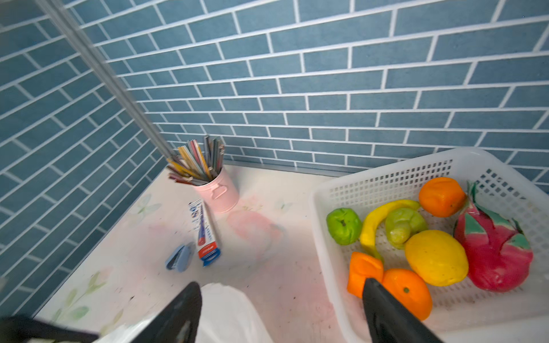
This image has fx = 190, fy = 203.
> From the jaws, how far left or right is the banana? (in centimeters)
To line the gripper up with the banana, it needs to move 22.4 cm to the right.
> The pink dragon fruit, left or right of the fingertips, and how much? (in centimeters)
I need to move sideways to line up with the pink dragon fruit, and the move is 31.8 cm to the right.
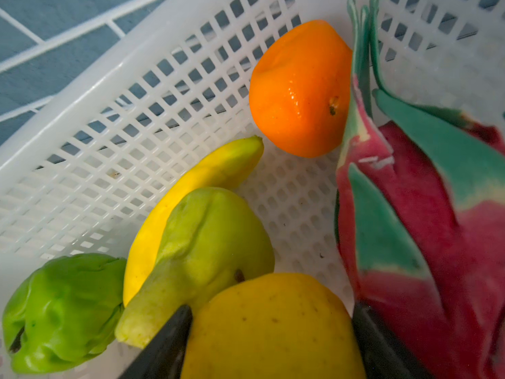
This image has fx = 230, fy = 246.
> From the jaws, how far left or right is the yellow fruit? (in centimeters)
To line the gripper up with the yellow fruit, it needs to move 0.2 cm to the right.
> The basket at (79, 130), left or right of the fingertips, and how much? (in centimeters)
I need to move sideways to line up with the basket, and the move is 11.7 cm to the left.
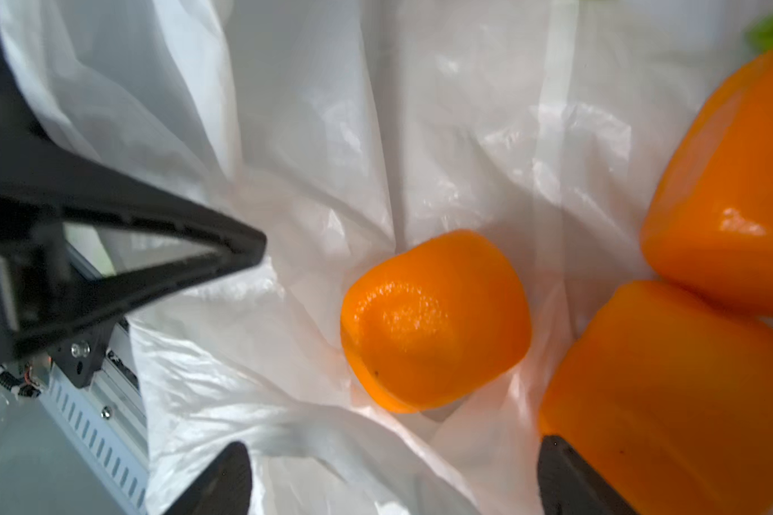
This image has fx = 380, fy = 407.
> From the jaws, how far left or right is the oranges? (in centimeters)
To line the gripper up with the oranges, it needs to move 1.7 cm to the right.
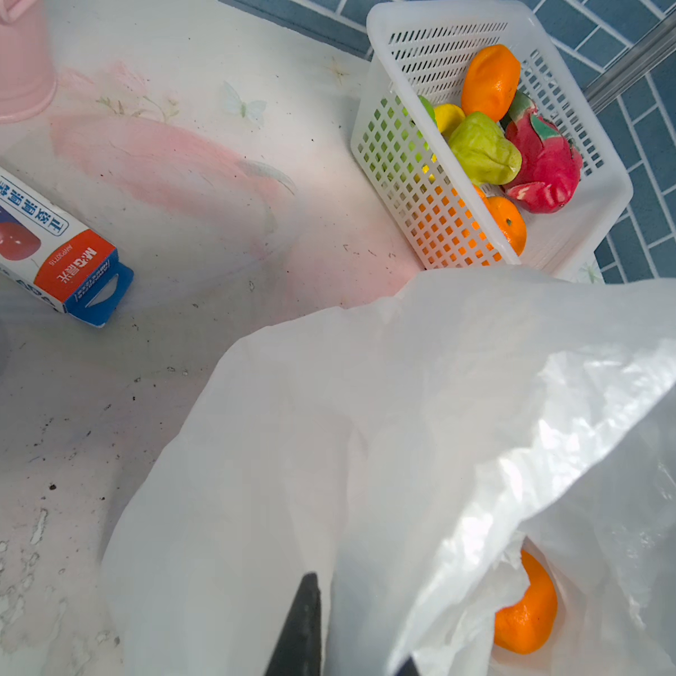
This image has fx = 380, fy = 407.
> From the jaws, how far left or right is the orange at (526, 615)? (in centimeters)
To line the gripper up with the orange at (526, 615), it needs to move 13.4 cm to the right.
